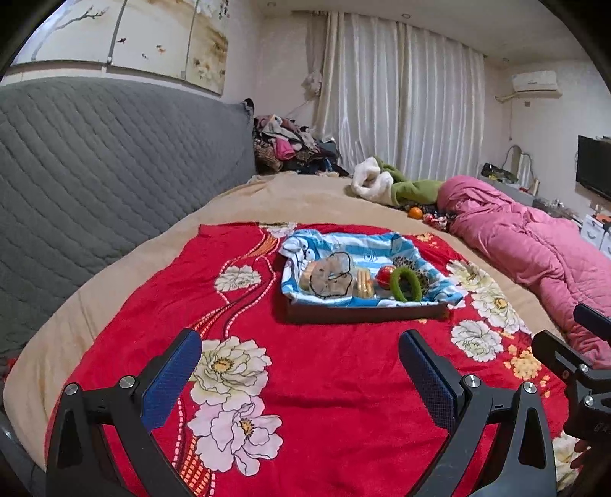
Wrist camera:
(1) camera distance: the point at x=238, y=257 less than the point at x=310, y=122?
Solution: yes
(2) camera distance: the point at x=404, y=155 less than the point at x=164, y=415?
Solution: no
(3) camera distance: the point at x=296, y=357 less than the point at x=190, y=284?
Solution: yes
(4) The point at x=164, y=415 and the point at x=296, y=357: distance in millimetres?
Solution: 259 mm
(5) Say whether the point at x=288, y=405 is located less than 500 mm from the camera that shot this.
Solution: yes
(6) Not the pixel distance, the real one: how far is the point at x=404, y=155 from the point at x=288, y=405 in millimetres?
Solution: 2864 mm
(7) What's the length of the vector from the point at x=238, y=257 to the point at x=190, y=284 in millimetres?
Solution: 140 mm
